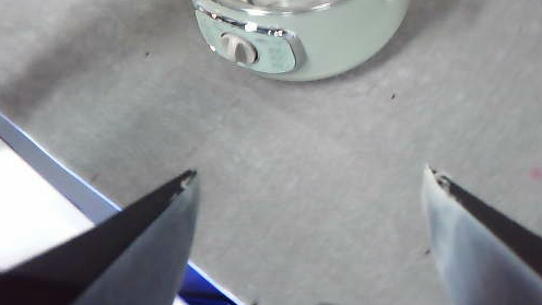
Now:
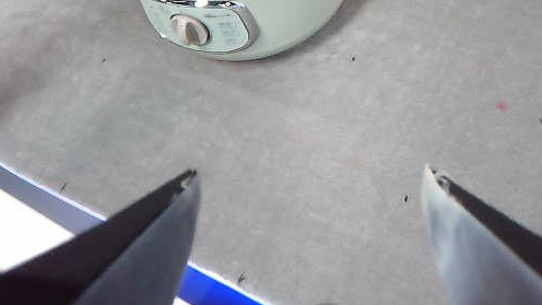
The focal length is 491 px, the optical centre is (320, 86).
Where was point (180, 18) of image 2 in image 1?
[232, 37]
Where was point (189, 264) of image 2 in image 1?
[202, 275]
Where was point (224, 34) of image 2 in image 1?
[272, 58]
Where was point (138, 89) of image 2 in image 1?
[177, 89]
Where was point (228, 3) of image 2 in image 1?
[281, 32]
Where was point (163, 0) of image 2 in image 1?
[214, 16]
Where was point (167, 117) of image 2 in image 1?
[202, 124]
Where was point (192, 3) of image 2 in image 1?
[244, 25]
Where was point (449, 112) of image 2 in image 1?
[482, 170]
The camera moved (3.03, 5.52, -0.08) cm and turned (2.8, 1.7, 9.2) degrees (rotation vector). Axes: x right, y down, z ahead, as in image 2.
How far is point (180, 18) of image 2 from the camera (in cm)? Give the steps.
Match in image 1: (232, 37)
Lens distortion: small
Without the rotation = (232, 37) rotated by (-2.8, -1.7, -9.2) degrees = (212, 77)
Disparity in y = 77 - 18 = 59 px
Pixels from centre = 77 - 86 = -9 px
Depth = (focal length × move down - pixels from centre × move ahead) / disparity = (491 × 5.52 - (-9) × (-0.08)) / 59 = (2710.32 - 0.72) / 59 = 2709.6 / 59 = 45.9 cm
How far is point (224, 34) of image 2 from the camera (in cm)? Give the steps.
Match in image 1: (272, 58)
Lens distortion: small
Without the rotation = (272, 58) rotated by (-2.8, -1.7, -9.2) degrees = (255, 91)
Disparity in y = 91 - 34 = 57 px
Pixels from centre = 91 - 86 = 5 px
Depth = (focal length × move down - pixels from centre × move ahead) / disparity = (491 × 5.52 - 5 × (-0.08)) / 57 = (2710.32 - (-0.4)) / 57 = 2710.72 / 57 = 47.6 cm
